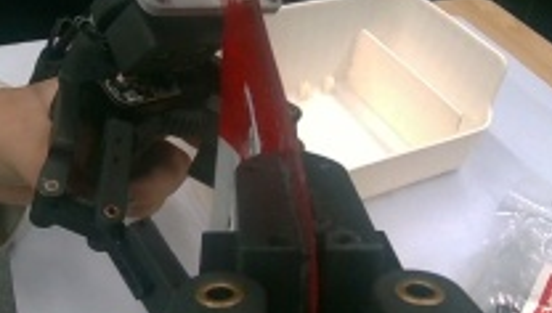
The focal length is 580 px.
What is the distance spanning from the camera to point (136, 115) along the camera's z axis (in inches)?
9.20

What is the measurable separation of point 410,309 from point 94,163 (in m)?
0.171

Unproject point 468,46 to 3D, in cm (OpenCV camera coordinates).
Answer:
(14.4, -8.3, 44.4)

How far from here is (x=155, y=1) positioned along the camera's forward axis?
8.13 inches

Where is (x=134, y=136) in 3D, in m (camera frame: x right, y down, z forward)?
(-0.056, -0.008, 0.226)

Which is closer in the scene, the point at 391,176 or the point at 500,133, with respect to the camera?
the point at 391,176

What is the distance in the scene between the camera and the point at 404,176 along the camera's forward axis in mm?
424

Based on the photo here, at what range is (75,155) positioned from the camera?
0.210 m

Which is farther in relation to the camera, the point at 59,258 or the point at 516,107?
the point at 516,107

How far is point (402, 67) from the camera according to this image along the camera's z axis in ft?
1.499

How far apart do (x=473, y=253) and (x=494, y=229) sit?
0.032 meters

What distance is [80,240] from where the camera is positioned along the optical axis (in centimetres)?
37.3

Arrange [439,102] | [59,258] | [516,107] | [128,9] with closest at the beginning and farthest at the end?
[128,9]
[59,258]
[439,102]
[516,107]

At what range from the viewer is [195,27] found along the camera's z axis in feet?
0.739

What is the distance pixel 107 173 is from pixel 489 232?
12.10 inches

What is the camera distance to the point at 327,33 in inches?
19.14

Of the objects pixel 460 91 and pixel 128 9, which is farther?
pixel 460 91

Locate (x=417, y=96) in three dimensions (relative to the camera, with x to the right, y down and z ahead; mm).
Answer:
(108, -46, 450)

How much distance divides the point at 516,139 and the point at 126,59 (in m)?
0.389

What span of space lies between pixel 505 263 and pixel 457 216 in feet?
0.203

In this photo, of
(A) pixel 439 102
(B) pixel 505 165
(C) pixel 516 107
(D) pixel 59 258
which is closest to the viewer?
(D) pixel 59 258

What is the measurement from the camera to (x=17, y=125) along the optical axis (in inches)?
9.62

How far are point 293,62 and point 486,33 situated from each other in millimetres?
306
